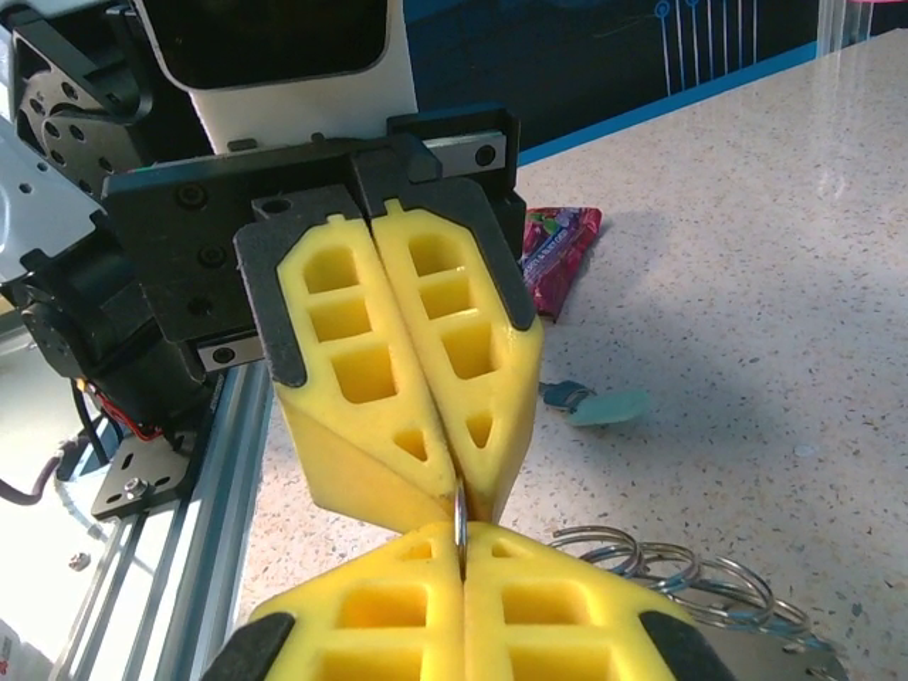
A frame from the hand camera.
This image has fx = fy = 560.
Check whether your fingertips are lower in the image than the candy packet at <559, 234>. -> Yes.
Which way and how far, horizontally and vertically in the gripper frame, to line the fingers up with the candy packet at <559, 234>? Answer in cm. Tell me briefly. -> You'd move 7.5 cm right and 3.8 cm down.
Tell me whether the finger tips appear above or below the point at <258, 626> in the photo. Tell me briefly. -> In the photo, the finger tips are above the point at <258, 626>.
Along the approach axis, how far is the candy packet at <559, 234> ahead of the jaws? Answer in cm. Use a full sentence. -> The forward distance from the fingertips along the tool axis to the candy packet at <559, 234> is 34.5 cm.
